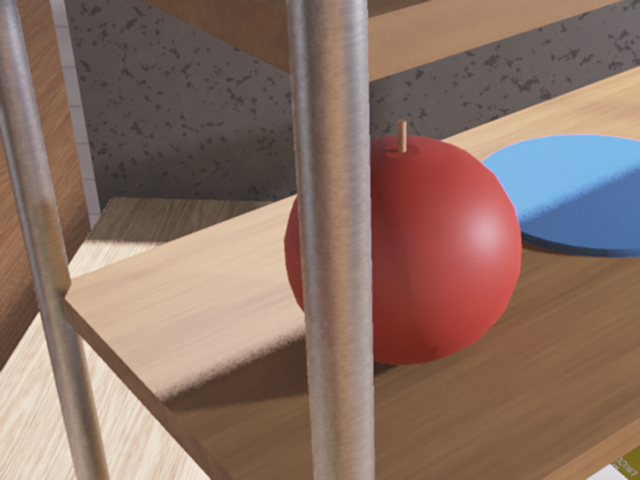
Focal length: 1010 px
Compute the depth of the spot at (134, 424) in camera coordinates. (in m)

0.567 m

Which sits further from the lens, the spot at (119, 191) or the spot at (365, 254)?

the spot at (119, 191)

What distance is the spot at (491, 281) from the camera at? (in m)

0.308 m

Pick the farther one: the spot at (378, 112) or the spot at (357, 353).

the spot at (378, 112)

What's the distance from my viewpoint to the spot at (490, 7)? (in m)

0.203 m

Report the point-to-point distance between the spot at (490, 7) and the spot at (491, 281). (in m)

0.122 m

